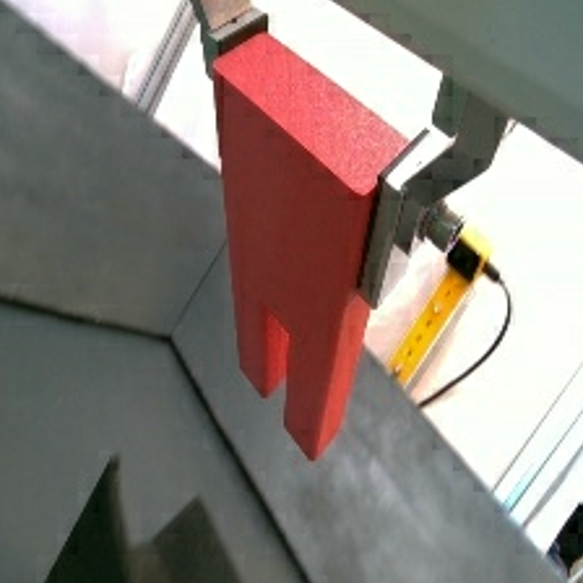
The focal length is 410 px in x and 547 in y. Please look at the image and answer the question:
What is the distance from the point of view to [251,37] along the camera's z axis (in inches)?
7.29

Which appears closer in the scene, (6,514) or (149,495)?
(6,514)

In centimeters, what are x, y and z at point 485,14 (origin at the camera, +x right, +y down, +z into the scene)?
(4.1, -4.4, 8.5)

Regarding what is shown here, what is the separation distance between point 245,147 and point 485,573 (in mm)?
396

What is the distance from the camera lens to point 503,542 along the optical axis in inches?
16.50

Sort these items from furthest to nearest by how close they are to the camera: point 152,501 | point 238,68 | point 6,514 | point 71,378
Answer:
1. point 71,378
2. point 152,501
3. point 6,514
4. point 238,68

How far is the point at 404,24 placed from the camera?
100 mm

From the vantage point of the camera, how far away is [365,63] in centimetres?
72.2

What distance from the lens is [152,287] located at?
1.630ft

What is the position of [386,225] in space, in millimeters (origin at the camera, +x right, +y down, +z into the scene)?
(34, -18, 147)

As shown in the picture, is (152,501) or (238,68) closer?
(238,68)

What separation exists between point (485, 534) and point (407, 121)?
472mm

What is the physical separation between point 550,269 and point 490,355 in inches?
4.39

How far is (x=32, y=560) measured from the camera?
0.766 feet

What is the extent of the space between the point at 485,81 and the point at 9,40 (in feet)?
1.430

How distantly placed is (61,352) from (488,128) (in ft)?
1.239

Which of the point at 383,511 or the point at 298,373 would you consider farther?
the point at 383,511

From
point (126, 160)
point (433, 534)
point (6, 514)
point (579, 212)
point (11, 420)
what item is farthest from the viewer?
point (579, 212)

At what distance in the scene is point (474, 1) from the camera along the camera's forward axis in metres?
0.086

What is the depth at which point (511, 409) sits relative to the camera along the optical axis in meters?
0.533

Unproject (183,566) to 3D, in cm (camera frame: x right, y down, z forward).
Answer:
(-7.6, 14.6, 28.5)

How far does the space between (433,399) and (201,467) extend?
1.111 feet

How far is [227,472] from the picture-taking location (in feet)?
1.401
